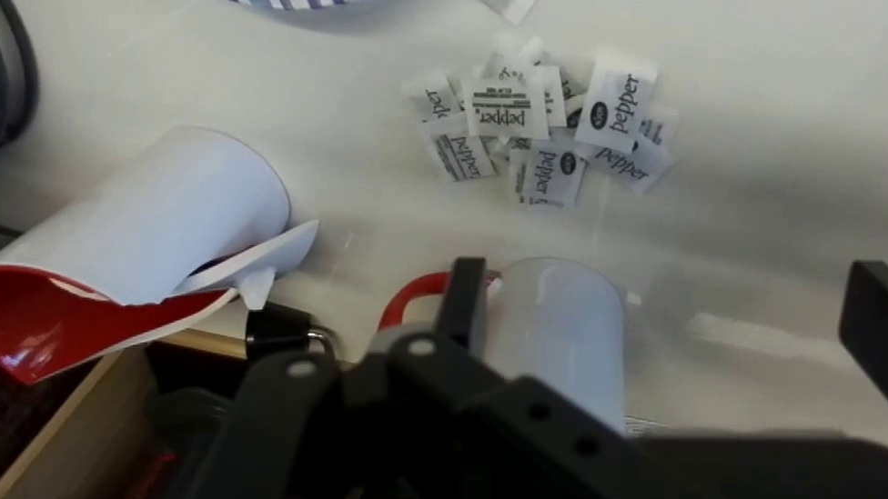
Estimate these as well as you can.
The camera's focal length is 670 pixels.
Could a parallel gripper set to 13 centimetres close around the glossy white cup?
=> yes
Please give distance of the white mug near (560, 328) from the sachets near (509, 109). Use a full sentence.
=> A string stretched from the white mug to the sachets would measure 9.8 centimetres.
